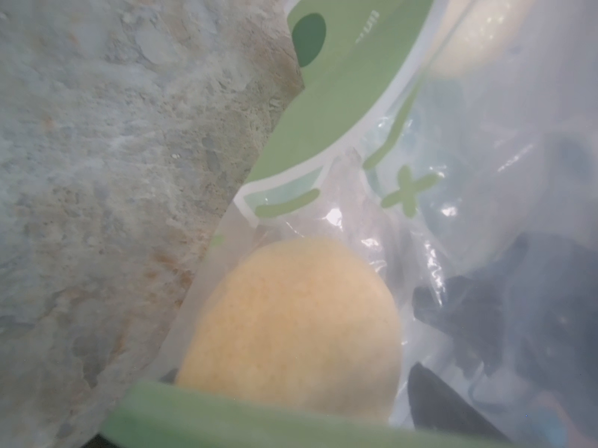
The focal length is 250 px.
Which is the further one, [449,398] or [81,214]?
[81,214]

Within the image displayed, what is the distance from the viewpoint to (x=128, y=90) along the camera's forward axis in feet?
0.31

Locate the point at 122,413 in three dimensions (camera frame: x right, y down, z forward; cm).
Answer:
(-5.4, 5.5, 7.6)

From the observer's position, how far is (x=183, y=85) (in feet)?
0.35

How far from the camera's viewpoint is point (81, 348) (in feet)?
0.30

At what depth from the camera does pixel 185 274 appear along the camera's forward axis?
10.9 centimetres

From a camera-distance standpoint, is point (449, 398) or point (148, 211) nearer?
point (449, 398)

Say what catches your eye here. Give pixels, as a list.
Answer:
- yellowish pear [290, 329]

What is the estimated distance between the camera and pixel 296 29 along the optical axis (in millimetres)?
126

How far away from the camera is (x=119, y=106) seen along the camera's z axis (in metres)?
0.09

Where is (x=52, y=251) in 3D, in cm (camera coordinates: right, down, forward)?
(-8.4, 0.9, 8.6)

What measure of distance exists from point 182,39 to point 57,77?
4.5 cm

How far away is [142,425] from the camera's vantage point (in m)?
0.07

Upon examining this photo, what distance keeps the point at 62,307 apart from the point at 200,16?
118mm

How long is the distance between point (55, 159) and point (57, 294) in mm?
43

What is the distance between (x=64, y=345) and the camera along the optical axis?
0.09 metres

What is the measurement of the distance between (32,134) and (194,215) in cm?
5.4
